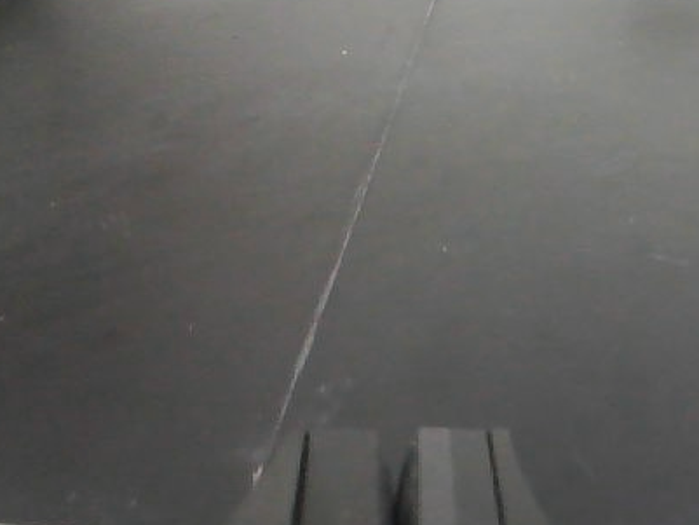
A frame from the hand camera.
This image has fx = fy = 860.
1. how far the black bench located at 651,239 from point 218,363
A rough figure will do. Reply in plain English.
About 0.20 m apart.
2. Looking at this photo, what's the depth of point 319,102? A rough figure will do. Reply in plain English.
Around 0.54 m.
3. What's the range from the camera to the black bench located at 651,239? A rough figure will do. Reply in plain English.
Around 0.38 m.
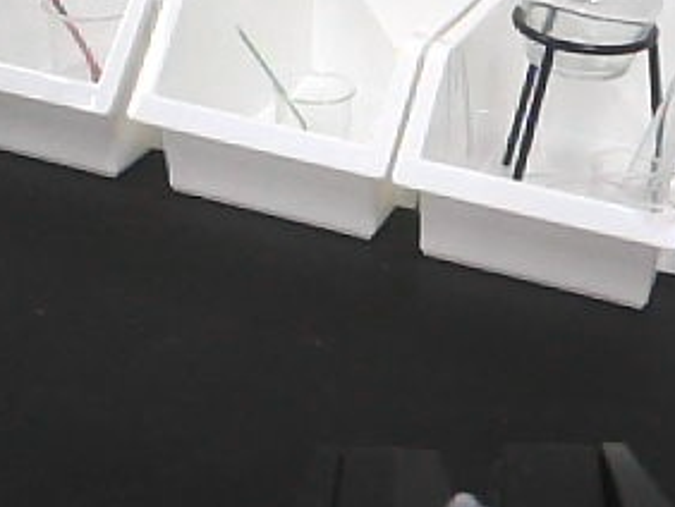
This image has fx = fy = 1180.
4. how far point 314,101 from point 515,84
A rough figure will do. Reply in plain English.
About 0.12 m apart.
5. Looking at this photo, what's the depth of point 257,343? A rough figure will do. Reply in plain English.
Around 0.58 m.
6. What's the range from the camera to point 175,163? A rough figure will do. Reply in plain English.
Around 0.69 m.
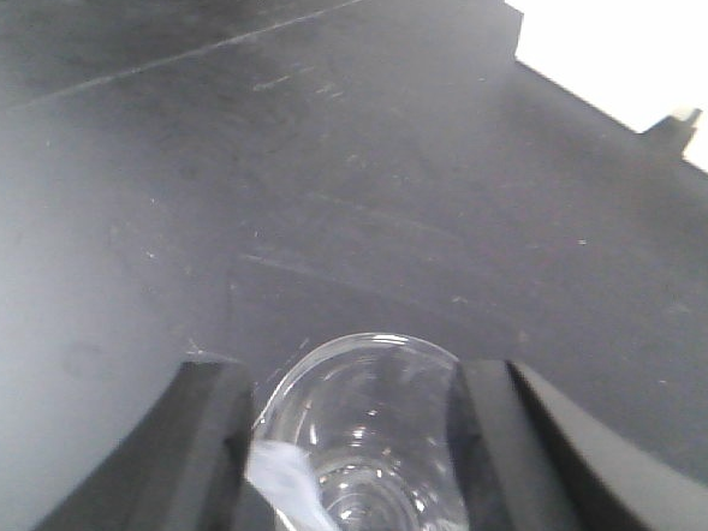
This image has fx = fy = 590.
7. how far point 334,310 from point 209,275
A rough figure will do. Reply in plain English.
About 0.07 m apart.
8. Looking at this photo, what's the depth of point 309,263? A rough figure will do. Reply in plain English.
Around 0.34 m.
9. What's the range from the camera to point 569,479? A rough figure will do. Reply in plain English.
Around 0.09 m.
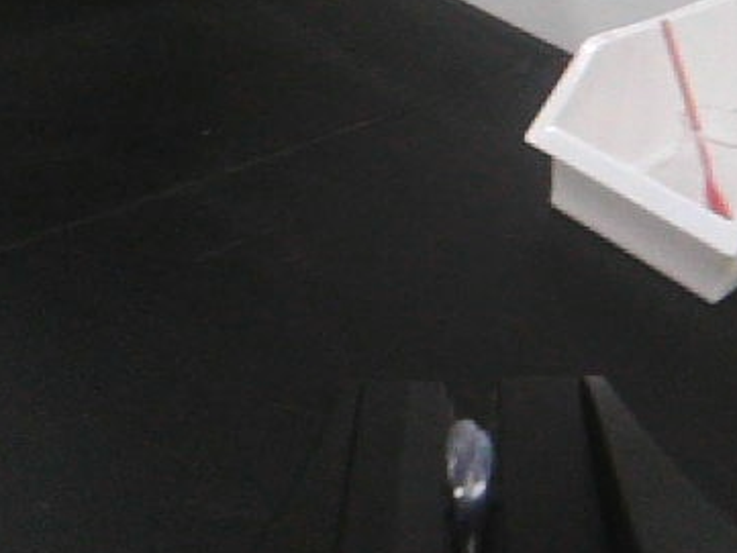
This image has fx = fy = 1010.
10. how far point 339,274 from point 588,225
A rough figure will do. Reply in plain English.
About 0.16 m apart.
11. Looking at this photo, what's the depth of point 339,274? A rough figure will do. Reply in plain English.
Around 0.63 m.
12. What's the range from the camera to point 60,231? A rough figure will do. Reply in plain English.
Around 0.65 m.
